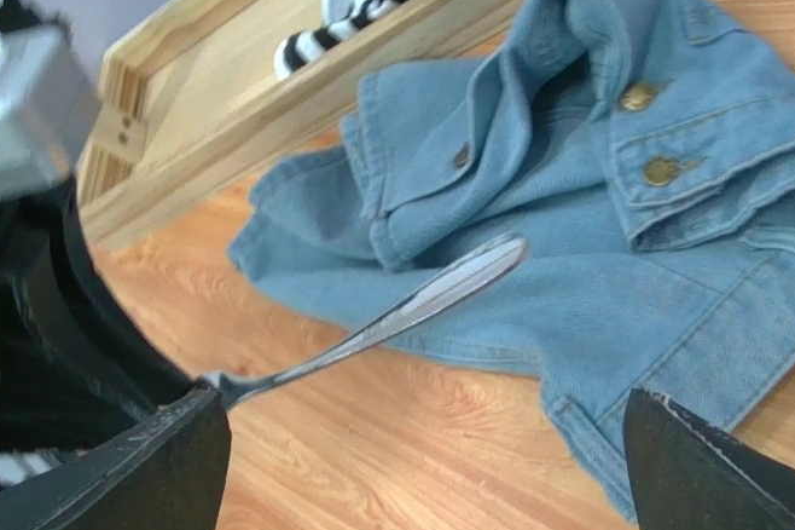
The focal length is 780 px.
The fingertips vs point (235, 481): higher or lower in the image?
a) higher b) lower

a) higher

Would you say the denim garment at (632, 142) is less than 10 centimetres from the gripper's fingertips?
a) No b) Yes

a) No

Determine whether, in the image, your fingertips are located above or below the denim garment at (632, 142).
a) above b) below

b) below

